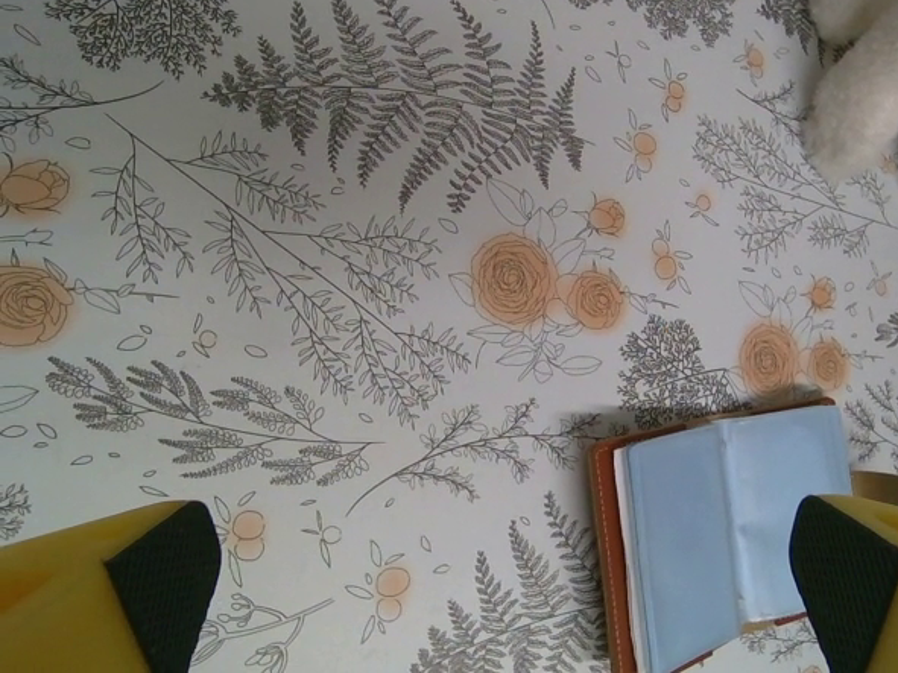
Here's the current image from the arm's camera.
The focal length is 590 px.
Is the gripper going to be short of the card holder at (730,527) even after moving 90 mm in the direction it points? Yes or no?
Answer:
Yes.
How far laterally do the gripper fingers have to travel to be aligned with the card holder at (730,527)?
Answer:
Right: 108 mm.
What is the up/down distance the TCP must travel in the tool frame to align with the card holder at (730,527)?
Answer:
Down: 138 mm.
